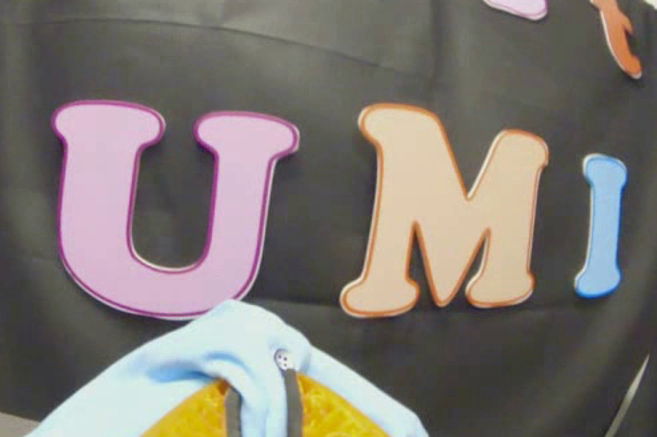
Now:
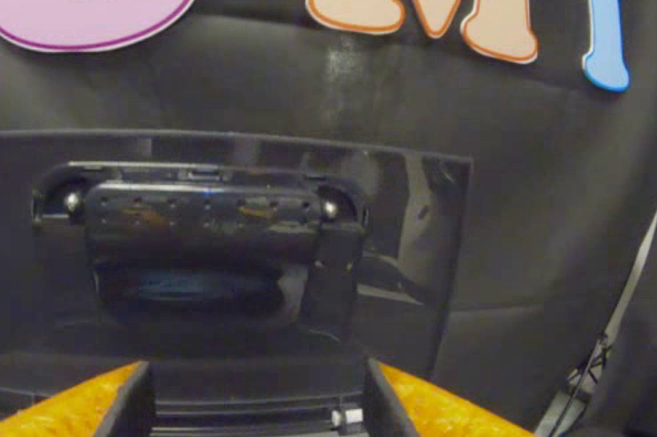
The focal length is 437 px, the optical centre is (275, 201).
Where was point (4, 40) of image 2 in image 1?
[87, 293]
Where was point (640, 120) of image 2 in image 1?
[627, 306]
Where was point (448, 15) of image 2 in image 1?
[456, 282]
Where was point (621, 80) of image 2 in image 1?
[611, 282]
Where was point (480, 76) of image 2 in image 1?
[479, 320]
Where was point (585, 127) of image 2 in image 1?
[571, 332]
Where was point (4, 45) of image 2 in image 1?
[86, 297]
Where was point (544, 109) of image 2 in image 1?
[534, 328]
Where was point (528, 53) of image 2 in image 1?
[524, 293]
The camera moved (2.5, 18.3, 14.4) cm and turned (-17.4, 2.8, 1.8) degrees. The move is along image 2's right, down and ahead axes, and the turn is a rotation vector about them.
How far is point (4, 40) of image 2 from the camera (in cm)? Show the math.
In image 1: (87, 293)
Lens distortion: too large to triangulate
Depth ≈ 37.1 cm
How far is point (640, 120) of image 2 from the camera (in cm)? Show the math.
In image 1: (627, 306)
Lens distortion: too large to triangulate
Depth ≈ 54.2 cm
